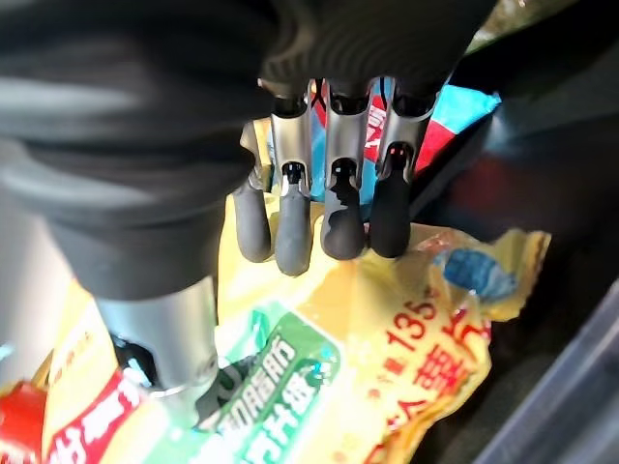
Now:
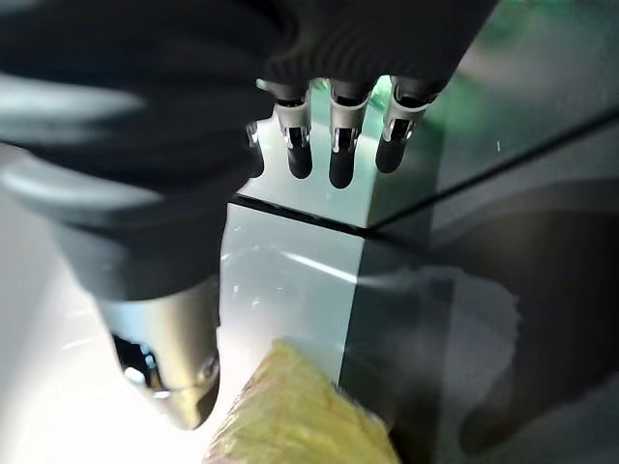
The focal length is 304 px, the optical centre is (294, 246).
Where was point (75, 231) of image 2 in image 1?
on the gripper
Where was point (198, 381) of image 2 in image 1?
on the gripper
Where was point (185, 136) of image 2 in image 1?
on the gripper
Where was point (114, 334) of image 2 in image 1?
on the gripper
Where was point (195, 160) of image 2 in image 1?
on the gripper
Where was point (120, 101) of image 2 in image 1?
on the gripper
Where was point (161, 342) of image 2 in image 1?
on the gripper
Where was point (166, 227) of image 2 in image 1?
on the gripper
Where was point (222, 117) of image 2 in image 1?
on the gripper
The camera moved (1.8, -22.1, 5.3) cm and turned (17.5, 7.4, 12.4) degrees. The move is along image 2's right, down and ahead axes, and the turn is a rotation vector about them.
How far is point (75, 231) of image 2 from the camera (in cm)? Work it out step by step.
Match in image 1: it moves with the camera, so can't triangulate
Estimated depth ≈ 5.5 cm
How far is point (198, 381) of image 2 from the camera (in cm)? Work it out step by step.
Match in image 1: it moves with the camera, so can't triangulate
Estimated depth ≈ 8.6 cm
